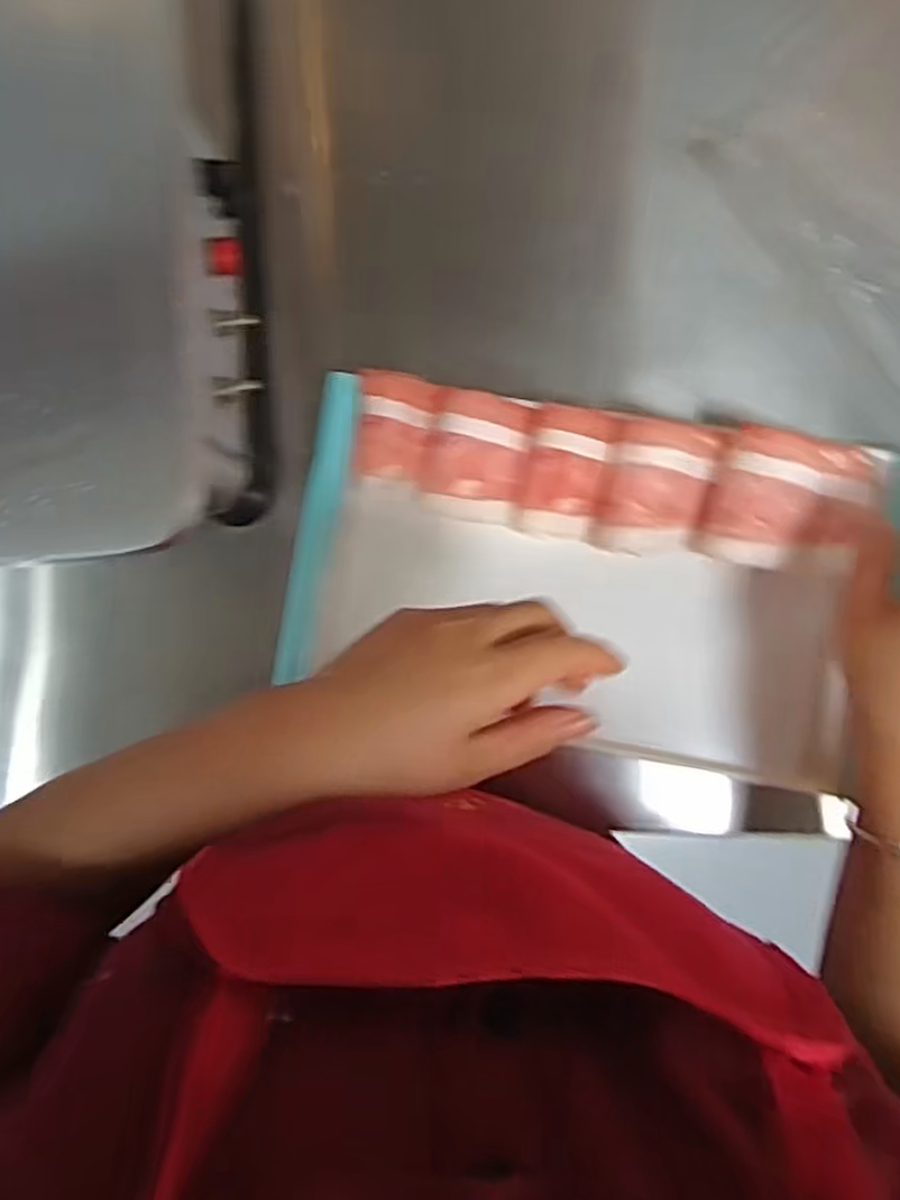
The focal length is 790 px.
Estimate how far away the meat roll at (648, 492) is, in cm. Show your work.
Edges: (672, 418), (635, 552)
True size ≈ 7.9 cm
Size in the image = √((672 − 635)² + (552 − 418)²) = 139 px
Depth = focal length × true size / size in the image = 790 × 7.9 / 139 = 44.9 cm
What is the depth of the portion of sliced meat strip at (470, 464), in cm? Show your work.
Edges: (491, 393), (461, 516)
True size ≈ 7.5 cm
Size in the image = √((491 − 461)² + (516 − 393)²) = 127 px
Depth = focal length × true size / size in the image = 790 × 7.5 / 127 = 46.7 cm
